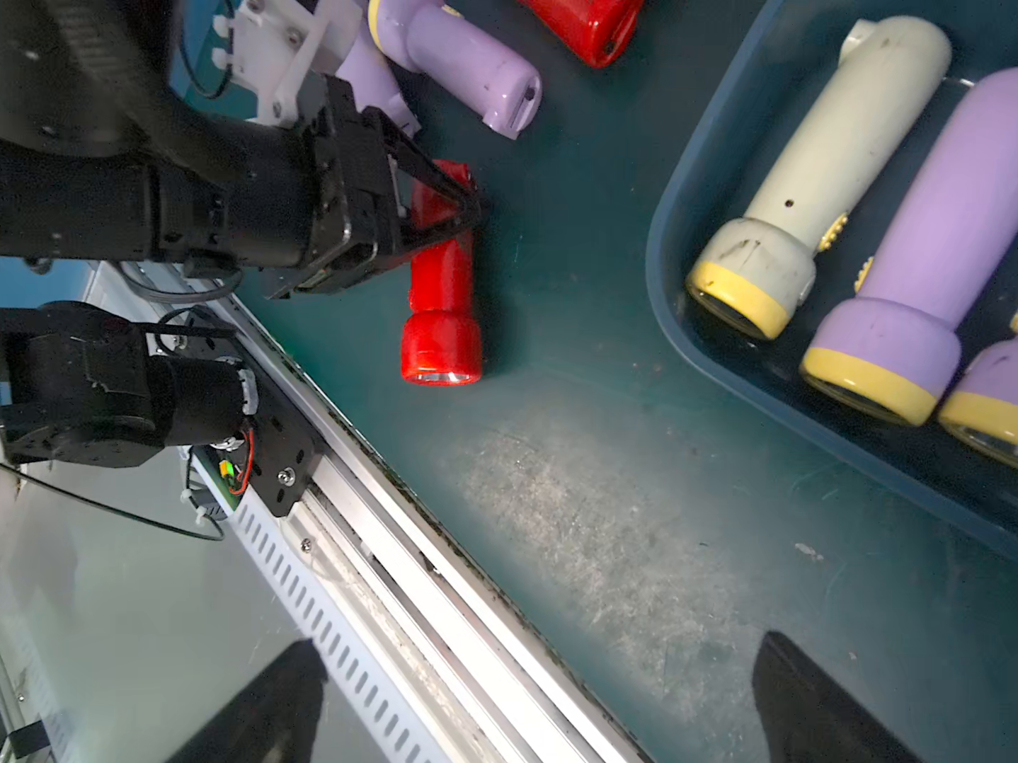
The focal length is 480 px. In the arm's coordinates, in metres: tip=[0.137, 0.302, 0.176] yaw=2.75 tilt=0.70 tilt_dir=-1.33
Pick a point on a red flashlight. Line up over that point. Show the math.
Red flashlight: at (440, 308)
Going straight down, the gripper lands at: (671, 538)
Gap right in the picture ≈ -0.121 m
Gap up in the picture ≈ 0.117 m
Picture right, in the arm's axes = (cos(yaw), sin(yaw)) = (cos(2.75), sin(2.75)) = (-0.924, 0.382)
Picture up, in the arm's axes = (-sin(yaw), cos(yaw)) = (-0.382, -0.924)
Move = gap right × picture right + gap up × picture up = -0.121 × (-0.924, 0.382) + 0.117 × (-0.382, -0.924) = (0.067, -0.154) m
Target = tip + move = (0.137, 0.302) + (0.067, -0.154) = (0.204, 0.148) m
Length of the move = √(0.067² + (-0.154)²) = 0.168 m
Lined up already (within 0.02 m)? 0.168 ≥ 0.02, so no
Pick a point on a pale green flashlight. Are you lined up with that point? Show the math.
Pale green flashlight: at (820, 169)
Going straight down, the gripper lands at: (671, 538)
Gap right in the picture ≈ 0.066 m
Gap up in the picture ≈ 0.149 m
Picture right, in the arm's axes = (cos(yaw), sin(yaw)) = (cos(2.75), sin(2.75)) = (-0.924, 0.382)
Picture up, in the arm's axes = (-sin(yaw), cos(yaw)) = (-0.382, -0.924)
Move = gap right × picture right + gap up × picture up = 0.066 × (-0.924, 0.382) + 0.149 × (-0.382, -0.924) = (-0.118, -0.112) m
Target = tip + move = (0.137, 0.302) + (-0.118, -0.112) = (0.019, 0.190) m
Length of the move = √((-0.118)² + (-0.112)²) = 0.163 m
Lined up (within 0.02 m)? 0.163 ≥ 0.02, so no
